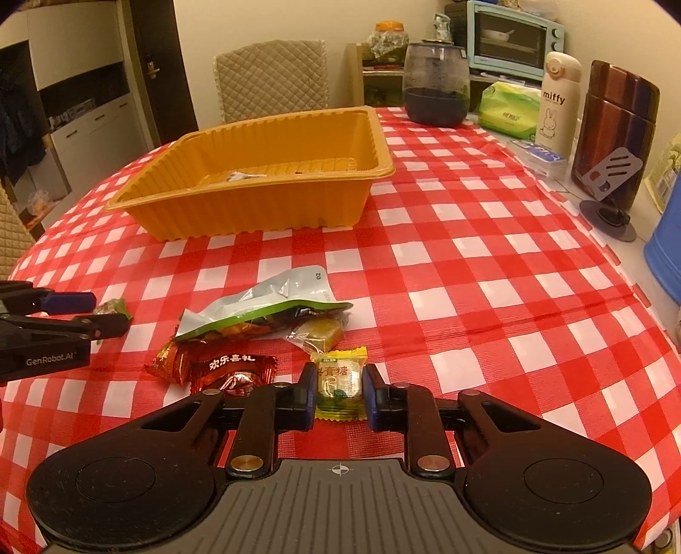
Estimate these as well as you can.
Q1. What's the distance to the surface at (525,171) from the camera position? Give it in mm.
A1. 341mm

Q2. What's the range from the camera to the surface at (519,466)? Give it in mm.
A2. 51mm

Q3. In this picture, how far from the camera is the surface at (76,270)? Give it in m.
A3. 0.282m

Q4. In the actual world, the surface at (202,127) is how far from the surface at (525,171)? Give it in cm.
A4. 144.4cm

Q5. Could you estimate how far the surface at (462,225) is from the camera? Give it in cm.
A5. 27.4cm

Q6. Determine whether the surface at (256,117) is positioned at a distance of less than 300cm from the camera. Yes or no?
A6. Yes

